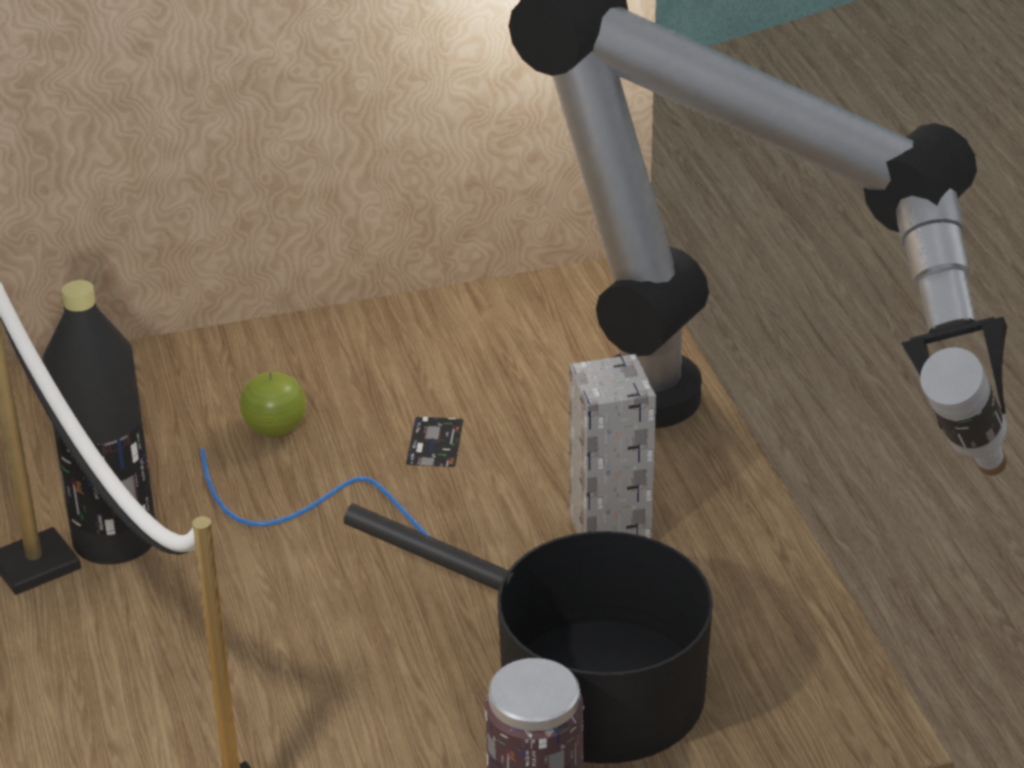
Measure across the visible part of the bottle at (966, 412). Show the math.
Actual size: about 5.7 cm
Opposite edges: (942, 425), (995, 399)
Size in the image = sqrt((995 - 942)^2 + (425 - 399)^2) = 59 px
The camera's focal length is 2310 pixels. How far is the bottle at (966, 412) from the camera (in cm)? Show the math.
Distance from the camera = focal length * actual size / size in the image = 2310 * 5.7 / 59 = 223.2 cm
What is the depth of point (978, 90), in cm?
497.4
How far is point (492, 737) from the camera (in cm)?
202.4
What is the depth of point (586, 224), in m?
2.784
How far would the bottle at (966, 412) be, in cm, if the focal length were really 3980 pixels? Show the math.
Distance from the camera = focal length * actual size / size in the image = 3980 * 5.7 / 59 = 384.5 cm
